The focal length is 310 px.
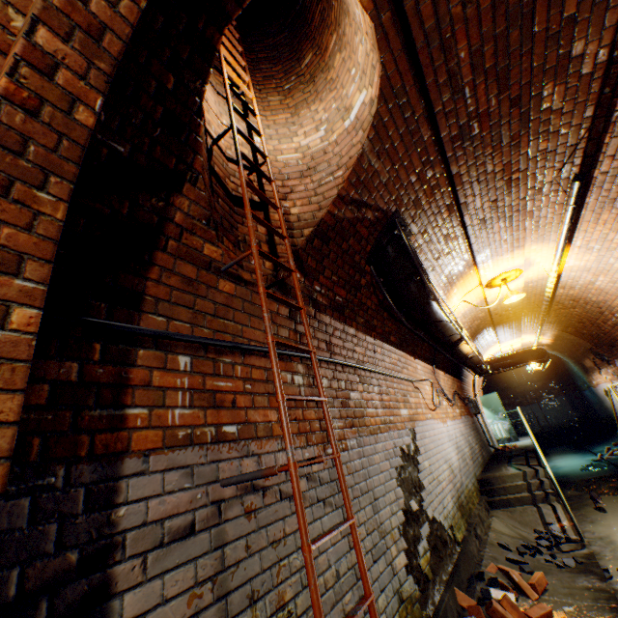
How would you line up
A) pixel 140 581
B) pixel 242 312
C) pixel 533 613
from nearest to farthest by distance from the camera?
pixel 140 581, pixel 242 312, pixel 533 613

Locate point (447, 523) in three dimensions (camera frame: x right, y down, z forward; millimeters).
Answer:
(1869, 2898, 4168)

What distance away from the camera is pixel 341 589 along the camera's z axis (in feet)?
6.66

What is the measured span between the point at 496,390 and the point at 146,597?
2298 cm

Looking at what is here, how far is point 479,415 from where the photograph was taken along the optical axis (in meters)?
12.6

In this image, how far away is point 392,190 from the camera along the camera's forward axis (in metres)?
3.48

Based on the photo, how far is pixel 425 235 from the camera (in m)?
4.46

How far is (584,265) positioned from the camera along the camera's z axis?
20.2 feet

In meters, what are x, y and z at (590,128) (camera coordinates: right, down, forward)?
(3.03, -1.94, 3.33)

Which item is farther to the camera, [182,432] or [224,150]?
[224,150]

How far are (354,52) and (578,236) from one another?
16.2ft

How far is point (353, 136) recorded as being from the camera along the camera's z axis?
9.80ft

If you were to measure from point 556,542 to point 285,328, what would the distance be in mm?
5907

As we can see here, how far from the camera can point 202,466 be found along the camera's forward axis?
1.55 metres

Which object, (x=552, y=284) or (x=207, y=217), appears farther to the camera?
(x=552, y=284)

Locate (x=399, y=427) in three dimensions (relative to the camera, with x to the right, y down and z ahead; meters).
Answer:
(1.21, 1.59, 4.15)

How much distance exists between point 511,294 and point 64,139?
7335mm

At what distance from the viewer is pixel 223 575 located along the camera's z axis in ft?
4.68

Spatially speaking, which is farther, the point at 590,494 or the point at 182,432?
the point at 590,494

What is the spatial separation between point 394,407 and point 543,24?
4.11 m

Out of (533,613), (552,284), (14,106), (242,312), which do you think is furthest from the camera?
(552,284)

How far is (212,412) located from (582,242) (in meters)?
6.76

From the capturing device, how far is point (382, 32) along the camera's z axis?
2.26m
